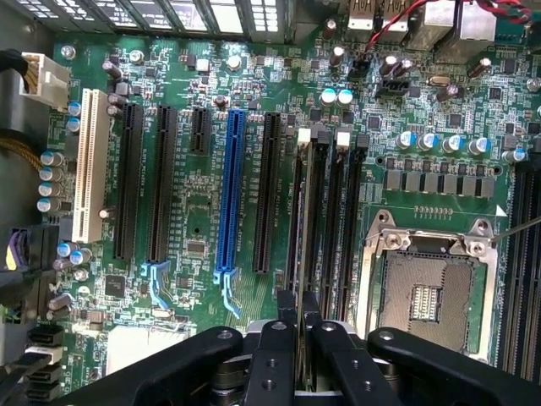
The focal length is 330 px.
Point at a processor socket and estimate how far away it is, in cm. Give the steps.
Pixel: (427, 288)
Edges: (360, 277), (495, 290)
Size in pixels = √((495 - 360)² + (290 - 277)²) = 136 px
Actual size ≈ 7.7 cm
Depth = focal length · actual size / size in pixels = 330 · 7.7 / 136 = 18.7 cm
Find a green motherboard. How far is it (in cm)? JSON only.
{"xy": [254, 94], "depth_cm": 19.3}
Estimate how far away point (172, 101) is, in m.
0.196
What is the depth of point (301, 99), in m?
0.192
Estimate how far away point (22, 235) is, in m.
0.173
